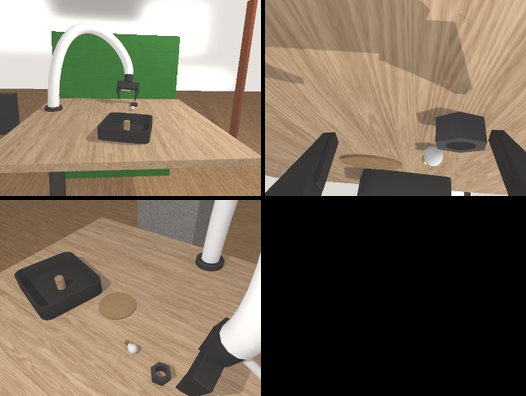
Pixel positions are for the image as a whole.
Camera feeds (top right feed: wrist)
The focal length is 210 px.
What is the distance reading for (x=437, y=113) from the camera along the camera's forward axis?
6.58 inches

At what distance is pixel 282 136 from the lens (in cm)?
27.5

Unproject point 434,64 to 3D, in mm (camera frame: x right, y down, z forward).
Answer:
(21, -18, 110)

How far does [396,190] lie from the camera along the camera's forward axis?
430mm

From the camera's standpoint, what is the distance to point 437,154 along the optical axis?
0.784 ft

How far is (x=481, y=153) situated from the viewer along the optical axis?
10.44 inches

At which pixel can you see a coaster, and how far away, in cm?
(371,161), 35.5 cm

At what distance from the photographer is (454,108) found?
155mm

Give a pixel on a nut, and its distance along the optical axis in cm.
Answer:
(460, 132), 15.2 cm

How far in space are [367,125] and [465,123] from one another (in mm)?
96

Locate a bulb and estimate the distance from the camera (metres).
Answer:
[432,156], 0.238 metres

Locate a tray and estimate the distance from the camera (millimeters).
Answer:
[404, 186], 435 millimeters

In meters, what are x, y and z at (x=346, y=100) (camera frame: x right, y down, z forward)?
(-0.036, 0.001, 0.162)

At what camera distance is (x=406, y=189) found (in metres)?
0.434

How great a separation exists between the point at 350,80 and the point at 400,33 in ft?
0.182

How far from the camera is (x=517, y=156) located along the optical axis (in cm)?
10.4
